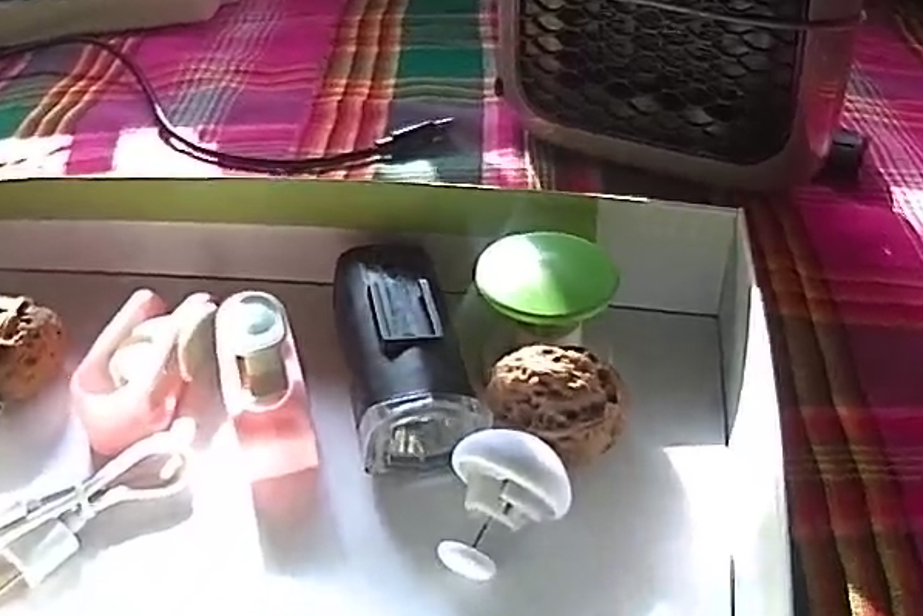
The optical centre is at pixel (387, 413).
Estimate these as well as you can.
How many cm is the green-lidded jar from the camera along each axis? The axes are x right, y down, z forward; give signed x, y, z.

[3.6, -2.8, 21.2]

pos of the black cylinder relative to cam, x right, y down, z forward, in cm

[0.5, -1.2, 21.3]

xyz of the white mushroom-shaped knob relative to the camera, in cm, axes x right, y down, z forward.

[2.6, 1.3, 18.8]

